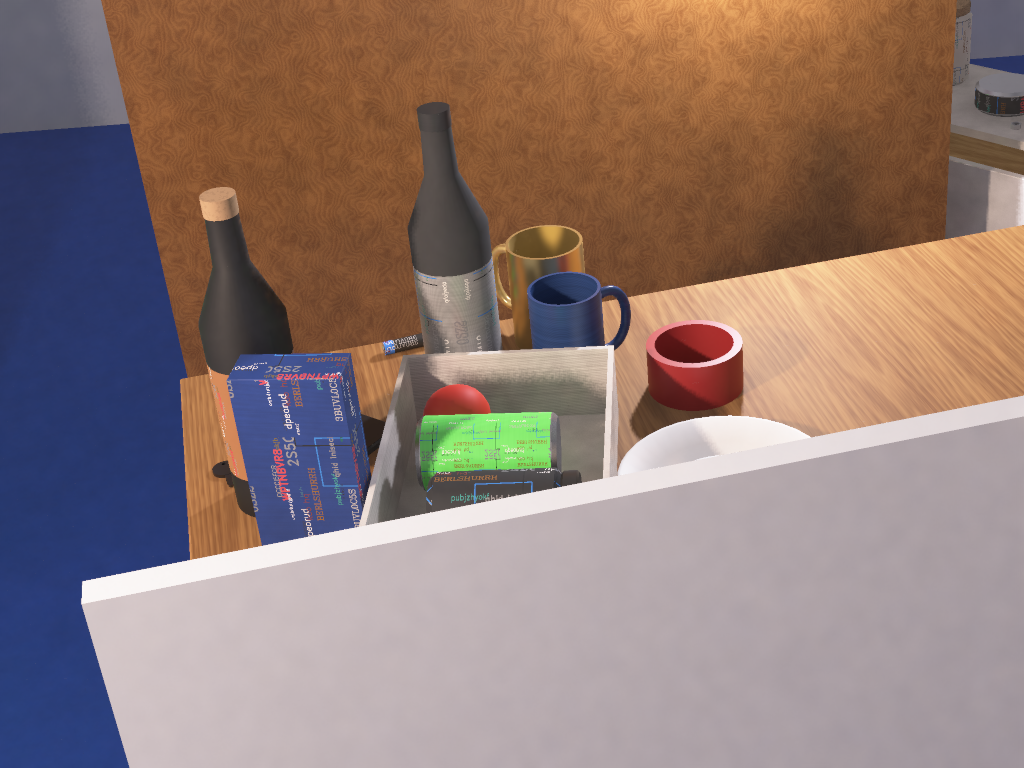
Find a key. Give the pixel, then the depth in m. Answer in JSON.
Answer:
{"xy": [223, 472], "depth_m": 1.507}

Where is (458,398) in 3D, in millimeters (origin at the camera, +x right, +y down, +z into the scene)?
(-48, 13, 1445)

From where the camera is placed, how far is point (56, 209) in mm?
4413

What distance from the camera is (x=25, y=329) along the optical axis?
3808 millimetres

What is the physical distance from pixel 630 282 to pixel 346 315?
1.173 ft

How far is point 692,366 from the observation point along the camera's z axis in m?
1.505

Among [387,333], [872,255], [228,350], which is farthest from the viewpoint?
[387,333]

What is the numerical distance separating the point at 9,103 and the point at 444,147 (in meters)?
3.829

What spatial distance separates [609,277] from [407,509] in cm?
65.8

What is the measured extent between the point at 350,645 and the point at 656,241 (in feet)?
3.874

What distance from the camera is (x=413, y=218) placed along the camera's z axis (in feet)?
4.873

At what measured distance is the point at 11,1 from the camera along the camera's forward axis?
4.752 meters

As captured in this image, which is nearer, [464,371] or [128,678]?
[128,678]

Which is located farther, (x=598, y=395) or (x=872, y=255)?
(x=872, y=255)

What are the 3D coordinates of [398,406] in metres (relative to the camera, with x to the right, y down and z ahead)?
(-0.103, 0.020, 1.457)

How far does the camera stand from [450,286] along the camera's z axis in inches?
58.73

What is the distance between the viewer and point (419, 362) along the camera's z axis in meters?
1.518

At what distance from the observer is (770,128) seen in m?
1.944
